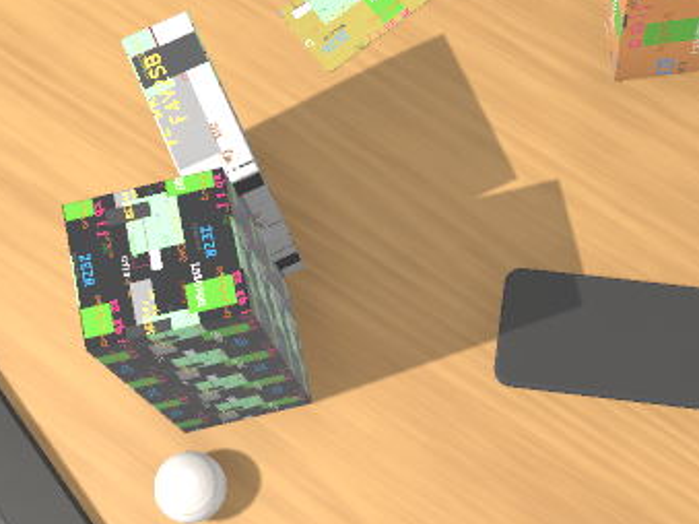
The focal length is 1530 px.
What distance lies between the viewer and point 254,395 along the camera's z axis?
0.833 metres

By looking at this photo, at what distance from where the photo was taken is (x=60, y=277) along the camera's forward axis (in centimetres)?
92.1

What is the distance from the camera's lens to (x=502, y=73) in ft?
3.046

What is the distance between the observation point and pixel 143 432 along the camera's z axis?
0.890 m

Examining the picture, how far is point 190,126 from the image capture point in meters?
0.751
